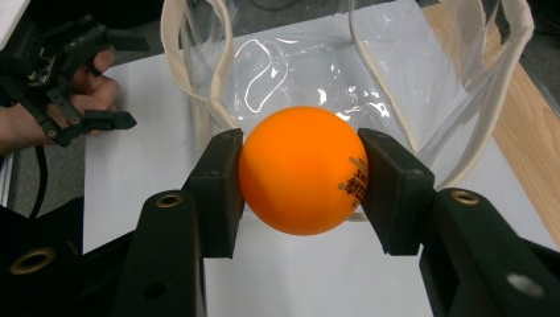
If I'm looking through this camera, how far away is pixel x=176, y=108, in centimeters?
38.3 cm

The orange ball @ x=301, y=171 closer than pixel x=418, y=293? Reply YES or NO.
YES

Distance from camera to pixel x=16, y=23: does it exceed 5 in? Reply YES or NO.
YES

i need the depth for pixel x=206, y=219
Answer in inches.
3.1 in

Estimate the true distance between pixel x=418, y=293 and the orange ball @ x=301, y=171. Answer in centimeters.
27.3 cm

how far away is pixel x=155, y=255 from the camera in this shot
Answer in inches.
2.2 in

